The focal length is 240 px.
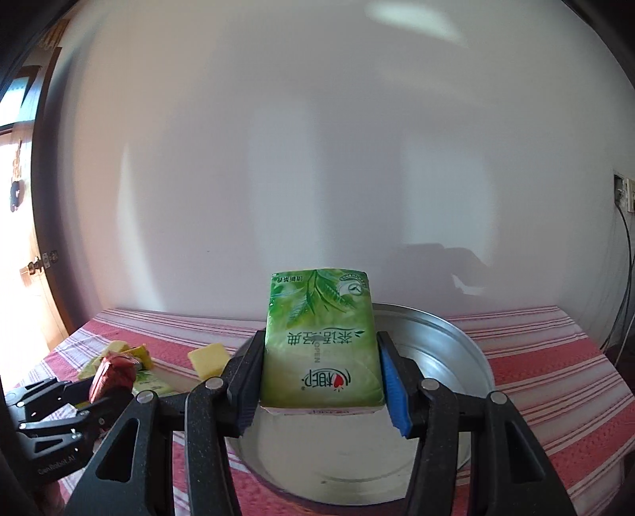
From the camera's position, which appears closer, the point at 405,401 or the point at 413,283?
the point at 405,401

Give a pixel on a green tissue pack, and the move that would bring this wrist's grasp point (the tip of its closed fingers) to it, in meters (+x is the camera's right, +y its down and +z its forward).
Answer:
(322, 345), offset (0.000, -0.006, -0.029)

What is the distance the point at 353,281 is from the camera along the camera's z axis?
0.392ft

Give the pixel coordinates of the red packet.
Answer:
[113,375]

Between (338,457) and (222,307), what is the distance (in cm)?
36.2

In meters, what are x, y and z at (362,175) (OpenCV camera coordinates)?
(0.061, -0.138, 0.320)

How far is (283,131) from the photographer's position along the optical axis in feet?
1.026

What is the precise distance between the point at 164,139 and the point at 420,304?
55.2cm

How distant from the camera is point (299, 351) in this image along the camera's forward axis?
3.91 inches

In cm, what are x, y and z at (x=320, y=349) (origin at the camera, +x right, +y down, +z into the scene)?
(0.1, 3.1, 9.9)

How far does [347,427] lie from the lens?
20.5 centimetres

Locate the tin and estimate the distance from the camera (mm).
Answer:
[457, 357], 218 mm

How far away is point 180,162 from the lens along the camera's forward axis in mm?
355

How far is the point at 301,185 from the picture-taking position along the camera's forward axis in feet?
1.116

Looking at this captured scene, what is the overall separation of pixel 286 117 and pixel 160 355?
16.80 inches

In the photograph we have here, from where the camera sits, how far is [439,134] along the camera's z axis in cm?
27.4

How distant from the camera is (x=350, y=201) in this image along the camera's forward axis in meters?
0.338

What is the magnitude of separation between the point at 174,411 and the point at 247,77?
425 mm

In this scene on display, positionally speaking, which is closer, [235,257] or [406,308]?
[406,308]

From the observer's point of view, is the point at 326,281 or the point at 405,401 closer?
the point at 405,401
